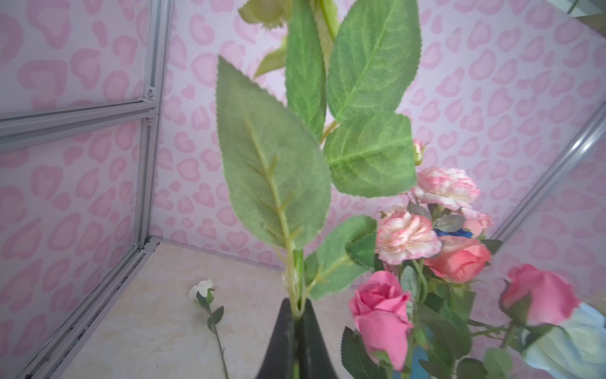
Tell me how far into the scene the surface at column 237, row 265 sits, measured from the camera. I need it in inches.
28.1 in

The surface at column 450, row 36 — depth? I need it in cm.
54.9 cm

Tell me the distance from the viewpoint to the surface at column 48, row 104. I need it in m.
0.312 m

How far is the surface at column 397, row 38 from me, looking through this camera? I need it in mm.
78 mm

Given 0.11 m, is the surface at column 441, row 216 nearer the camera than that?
no

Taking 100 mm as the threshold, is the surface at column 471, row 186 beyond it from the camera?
yes

